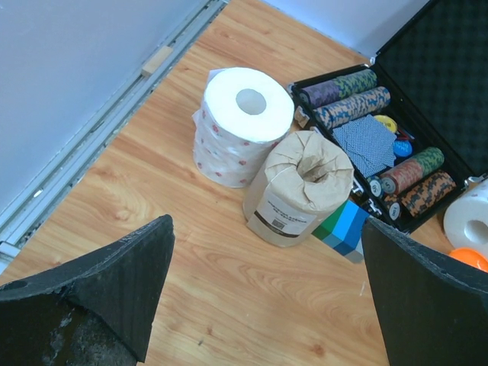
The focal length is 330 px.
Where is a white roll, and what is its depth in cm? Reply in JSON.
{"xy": [242, 126], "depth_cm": 36.6}
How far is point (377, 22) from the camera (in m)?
0.671
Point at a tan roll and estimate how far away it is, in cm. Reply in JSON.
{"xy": [297, 187], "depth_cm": 34.8}
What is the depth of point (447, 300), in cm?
8.0
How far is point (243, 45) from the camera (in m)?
0.603
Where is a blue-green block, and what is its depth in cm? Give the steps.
Pixel: (341, 229)
Edge pixels: (335, 250), (363, 210)
Span in pixels = √((363 - 335)² + (250 - 210)²) = 49 px
True span ≈ 6.9 cm
Distance = focal length × true span / span in pixels = 330 × 6.9 / 49 = 46.5 cm
